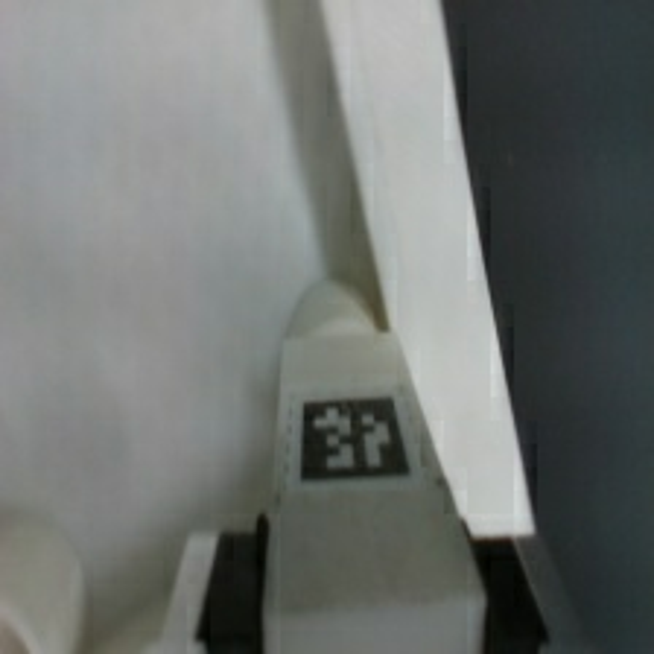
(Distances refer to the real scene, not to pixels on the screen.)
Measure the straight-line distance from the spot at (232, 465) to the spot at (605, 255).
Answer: 0.135 meters
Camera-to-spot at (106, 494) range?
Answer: 0.160 meters
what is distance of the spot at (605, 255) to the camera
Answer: 0.158 meters
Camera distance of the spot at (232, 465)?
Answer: 0.161 meters
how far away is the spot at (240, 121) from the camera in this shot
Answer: 0.143 meters
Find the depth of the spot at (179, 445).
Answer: 0.159 meters
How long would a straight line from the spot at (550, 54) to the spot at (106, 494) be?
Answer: 0.169 meters
